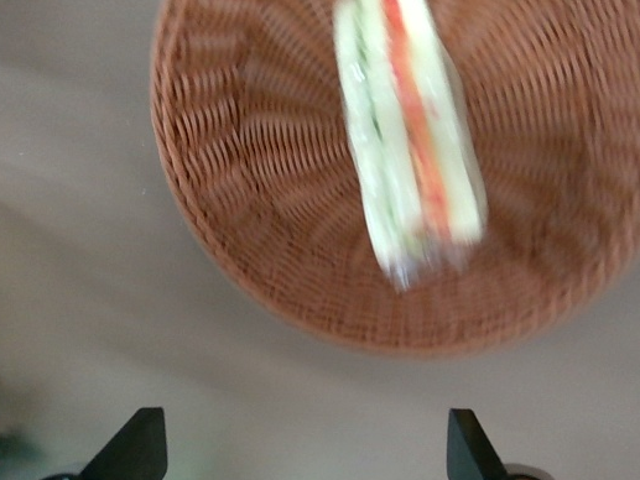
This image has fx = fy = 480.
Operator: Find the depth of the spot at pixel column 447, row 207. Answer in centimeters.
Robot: 20.7
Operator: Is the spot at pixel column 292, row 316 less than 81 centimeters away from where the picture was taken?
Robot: Yes.
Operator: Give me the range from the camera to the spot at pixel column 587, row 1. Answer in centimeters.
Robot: 24.4
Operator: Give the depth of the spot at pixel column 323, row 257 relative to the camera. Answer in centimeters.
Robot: 35.3
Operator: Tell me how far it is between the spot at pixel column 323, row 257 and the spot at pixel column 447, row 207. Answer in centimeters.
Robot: 15.8
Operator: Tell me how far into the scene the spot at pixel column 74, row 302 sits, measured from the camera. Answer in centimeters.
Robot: 44.8
